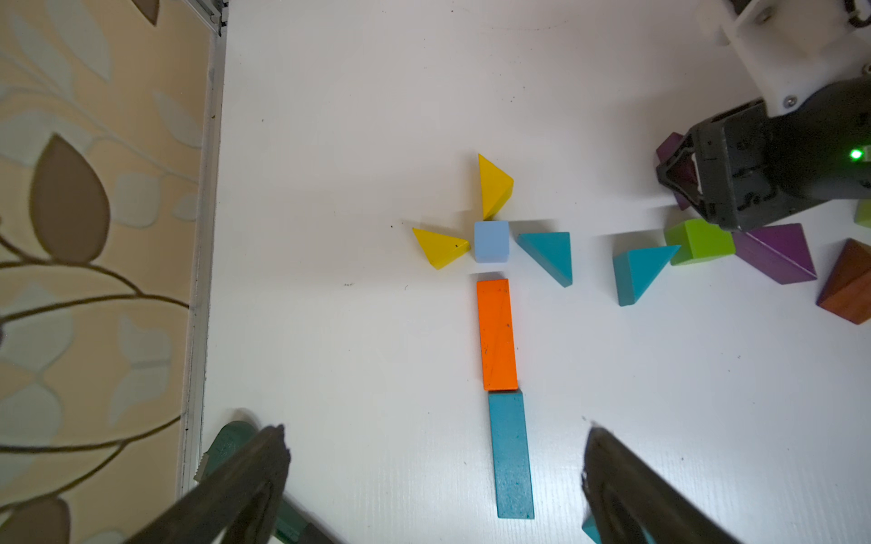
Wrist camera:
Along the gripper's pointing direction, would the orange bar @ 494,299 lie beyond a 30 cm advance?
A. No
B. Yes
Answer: A.
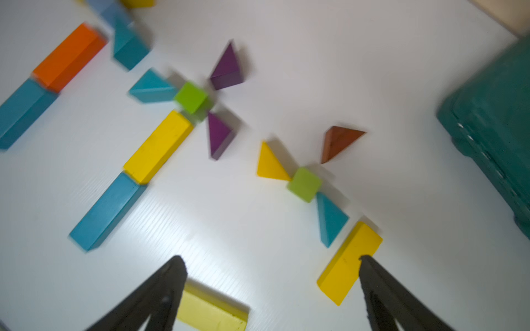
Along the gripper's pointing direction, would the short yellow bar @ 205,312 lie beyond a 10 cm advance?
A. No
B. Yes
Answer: A.
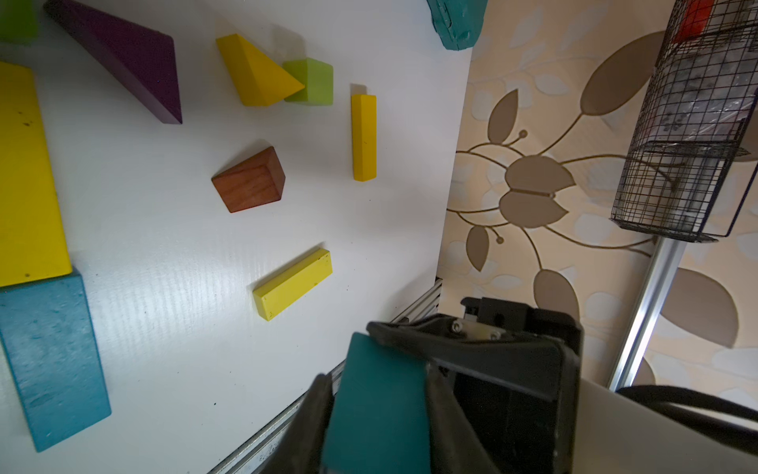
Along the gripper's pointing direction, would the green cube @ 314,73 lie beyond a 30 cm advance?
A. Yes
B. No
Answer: B.
